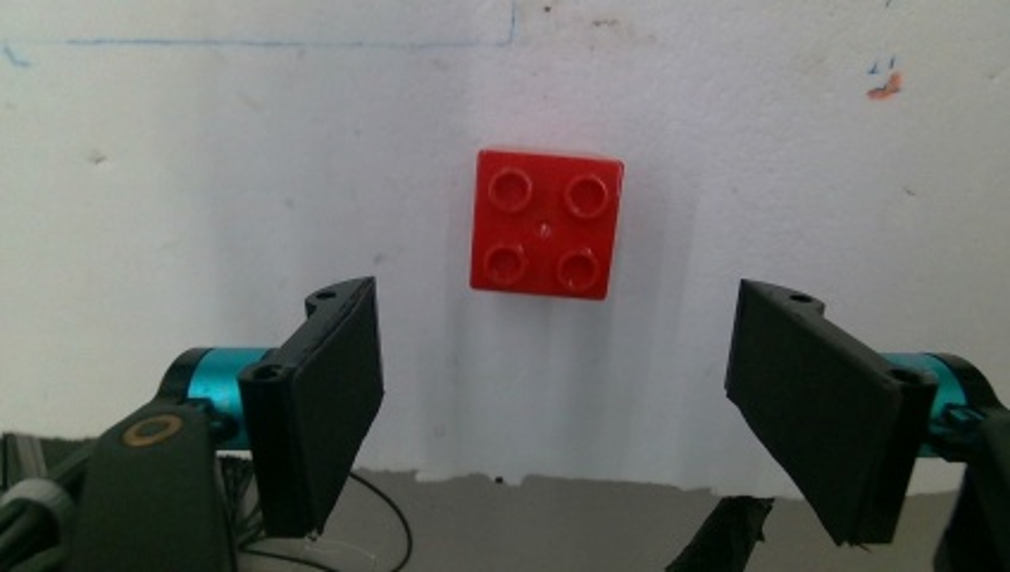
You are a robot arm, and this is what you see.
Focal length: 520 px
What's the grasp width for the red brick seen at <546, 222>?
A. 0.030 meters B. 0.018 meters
A
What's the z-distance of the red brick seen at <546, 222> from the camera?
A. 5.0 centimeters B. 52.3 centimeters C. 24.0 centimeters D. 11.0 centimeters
D
